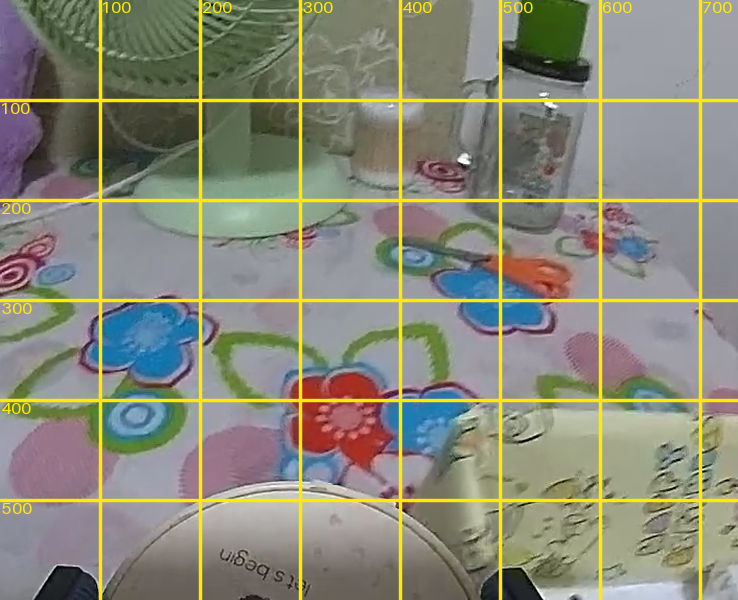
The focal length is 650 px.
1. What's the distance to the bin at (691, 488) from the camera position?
0.196 m
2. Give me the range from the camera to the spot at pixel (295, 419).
0.306 m
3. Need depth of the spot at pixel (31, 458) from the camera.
0.266 m
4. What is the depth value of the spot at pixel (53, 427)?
0.284 m
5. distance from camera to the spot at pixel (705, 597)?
0.213 m
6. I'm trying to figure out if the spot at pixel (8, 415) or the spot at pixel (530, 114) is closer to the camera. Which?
The spot at pixel (8, 415)
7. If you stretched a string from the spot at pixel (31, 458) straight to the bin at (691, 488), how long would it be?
0.280 m
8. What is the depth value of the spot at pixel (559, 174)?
0.475 m
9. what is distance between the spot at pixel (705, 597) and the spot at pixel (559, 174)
0.336 m
